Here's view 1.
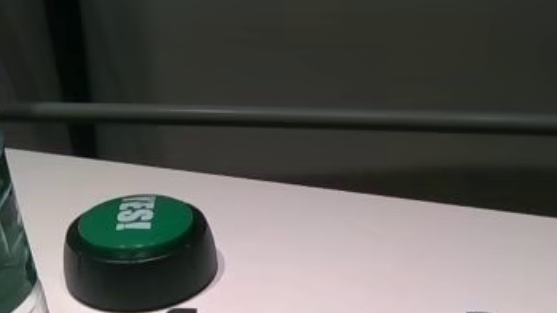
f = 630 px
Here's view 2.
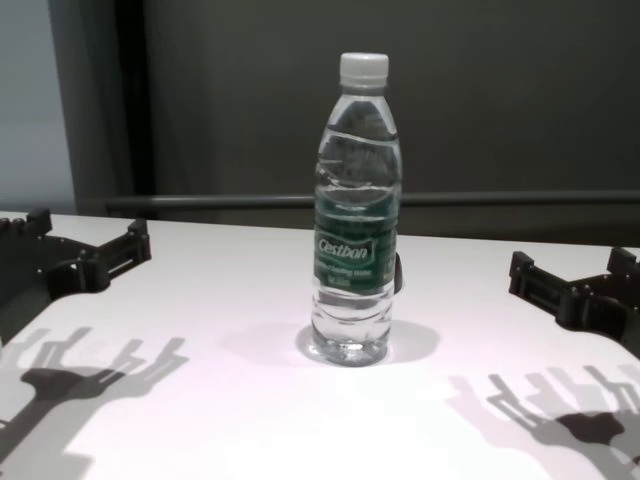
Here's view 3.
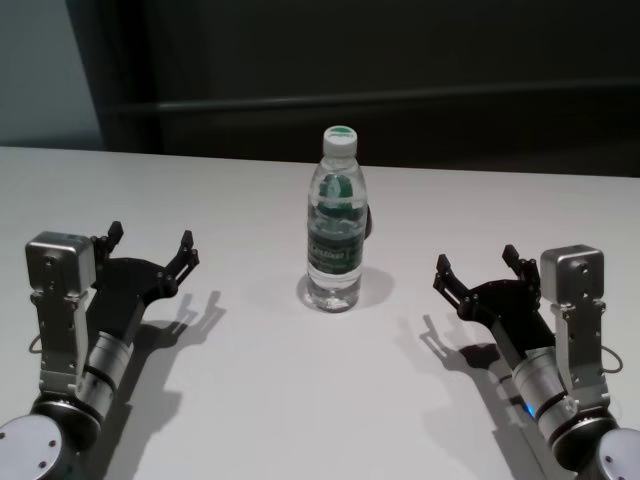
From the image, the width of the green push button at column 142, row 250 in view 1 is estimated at 82mm.
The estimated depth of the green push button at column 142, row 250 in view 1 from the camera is 323mm.
